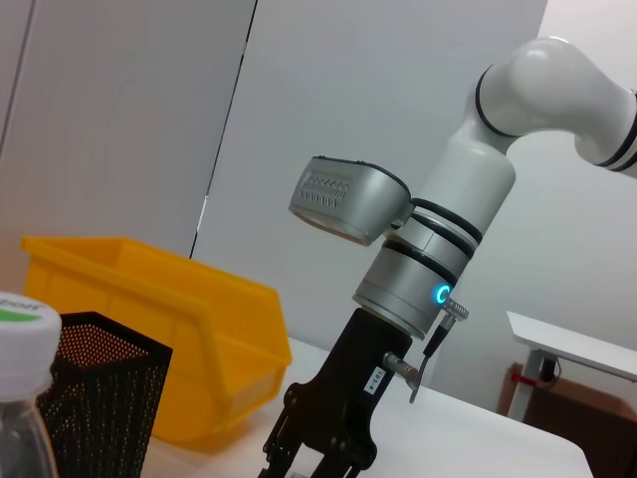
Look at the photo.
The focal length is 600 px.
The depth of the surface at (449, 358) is 2.658 meters.
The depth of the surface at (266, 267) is 0.903 meters.
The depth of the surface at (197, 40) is 0.758 meters.
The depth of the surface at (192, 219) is 0.900 meters.
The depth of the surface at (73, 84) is 0.568 meters.
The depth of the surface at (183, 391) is 0.470 meters.
